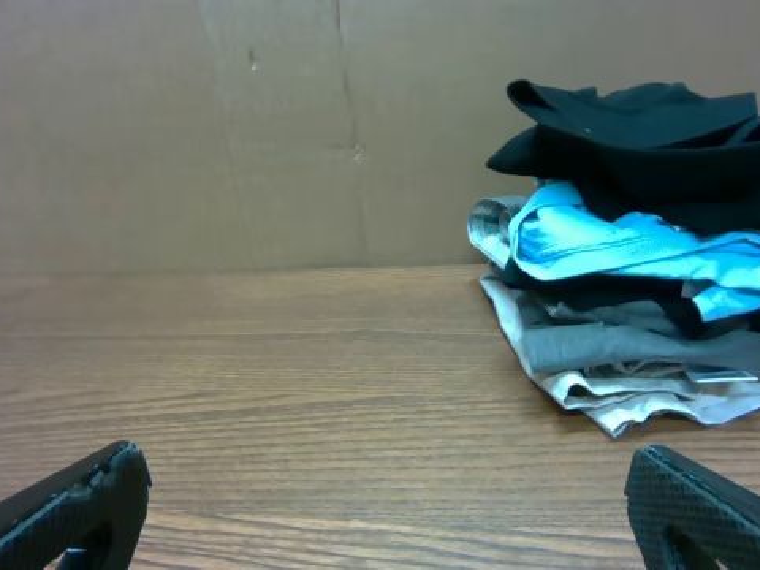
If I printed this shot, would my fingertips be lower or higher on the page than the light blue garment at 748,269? lower
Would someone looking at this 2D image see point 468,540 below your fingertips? yes
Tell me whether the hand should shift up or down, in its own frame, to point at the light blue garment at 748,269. down
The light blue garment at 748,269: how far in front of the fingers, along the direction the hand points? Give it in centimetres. approximately 22.2 cm
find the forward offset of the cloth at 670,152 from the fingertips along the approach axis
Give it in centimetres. approximately 22.6 cm
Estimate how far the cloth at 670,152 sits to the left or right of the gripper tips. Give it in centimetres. right by 16.1 cm
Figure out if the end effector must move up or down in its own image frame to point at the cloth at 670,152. up
